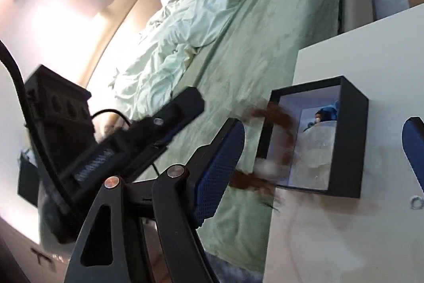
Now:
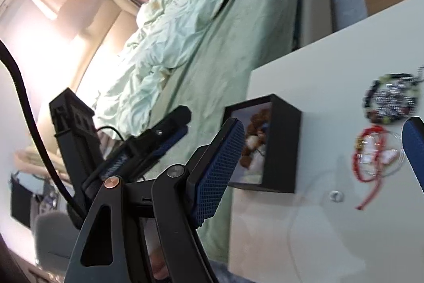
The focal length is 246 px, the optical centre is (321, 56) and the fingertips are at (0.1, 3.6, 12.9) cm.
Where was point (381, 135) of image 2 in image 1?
out of view
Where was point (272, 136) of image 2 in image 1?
[340, 127]
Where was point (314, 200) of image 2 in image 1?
[387, 206]
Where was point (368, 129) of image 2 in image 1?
out of view
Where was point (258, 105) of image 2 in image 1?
[321, 89]
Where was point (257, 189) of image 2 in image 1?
[310, 192]
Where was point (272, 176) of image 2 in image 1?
[340, 175]
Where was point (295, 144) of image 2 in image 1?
[362, 137]
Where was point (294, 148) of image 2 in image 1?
[361, 143]
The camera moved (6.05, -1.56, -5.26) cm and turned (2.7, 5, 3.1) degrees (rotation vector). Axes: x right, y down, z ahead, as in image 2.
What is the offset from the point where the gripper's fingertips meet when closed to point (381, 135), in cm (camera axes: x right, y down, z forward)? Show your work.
Match in image 1: out of view, so can't triangulate
Estimated depth ~ 24.7 cm
Right of the camera ~ 6.4 cm
Down from the camera ~ 8.3 cm
From the fingertips = (right, down, depth) - fingertips = (6.4, 8.3, 24.7) - (0.1, 3.6, 12.9) = (6.3, 4.7, 11.8) cm
Between the fingers? no
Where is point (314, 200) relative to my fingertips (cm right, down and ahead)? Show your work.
Match in image 1: (387, 206)
Lens distortion: too large to triangulate
Estimated depth ~ 24.6 cm
Right of the camera ~ -0.8 cm
Down from the camera ~ 16.3 cm
From the fingertips = (right, down, depth) - fingertips = (-0.8, 16.3, 24.6) - (0.1, 3.6, 12.9) = (-0.9, 12.7, 11.7) cm
Between the fingers? no
